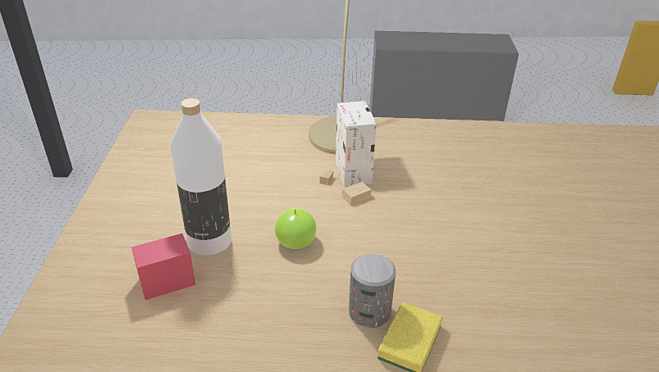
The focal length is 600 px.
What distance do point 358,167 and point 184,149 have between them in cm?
42.8

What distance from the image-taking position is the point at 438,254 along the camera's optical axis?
3.841 feet

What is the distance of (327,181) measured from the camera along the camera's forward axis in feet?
4.379

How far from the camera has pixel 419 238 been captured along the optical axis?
1206 mm

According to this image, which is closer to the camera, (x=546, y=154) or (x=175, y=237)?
(x=175, y=237)

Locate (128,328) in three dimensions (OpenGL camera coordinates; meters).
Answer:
(-0.340, -0.241, -1.014)

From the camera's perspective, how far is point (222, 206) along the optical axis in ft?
3.653

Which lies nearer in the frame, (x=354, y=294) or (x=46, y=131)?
(x=354, y=294)

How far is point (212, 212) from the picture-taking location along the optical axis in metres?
1.099

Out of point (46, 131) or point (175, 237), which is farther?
point (46, 131)

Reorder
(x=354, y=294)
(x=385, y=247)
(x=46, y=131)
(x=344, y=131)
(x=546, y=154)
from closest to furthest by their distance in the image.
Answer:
(x=354, y=294) < (x=385, y=247) < (x=344, y=131) < (x=546, y=154) < (x=46, y=131)

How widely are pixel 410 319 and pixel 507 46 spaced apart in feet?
6.753

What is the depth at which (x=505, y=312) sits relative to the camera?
105.7 centimetres

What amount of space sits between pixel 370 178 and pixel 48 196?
174.1 cm

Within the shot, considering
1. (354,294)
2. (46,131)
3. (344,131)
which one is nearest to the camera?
(354,294)

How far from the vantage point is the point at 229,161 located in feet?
4.617

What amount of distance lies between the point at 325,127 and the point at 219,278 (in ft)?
1.773

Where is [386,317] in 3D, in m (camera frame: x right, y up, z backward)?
(0.096, -0.223, -1.018)

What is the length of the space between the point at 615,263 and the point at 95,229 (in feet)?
3.370

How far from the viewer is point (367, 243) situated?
119.1 cm

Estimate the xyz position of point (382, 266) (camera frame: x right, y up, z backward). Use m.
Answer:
(0.087, -0.133, -0.987)

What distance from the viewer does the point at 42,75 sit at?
93.03 inches

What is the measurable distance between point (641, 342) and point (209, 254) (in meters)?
0.778
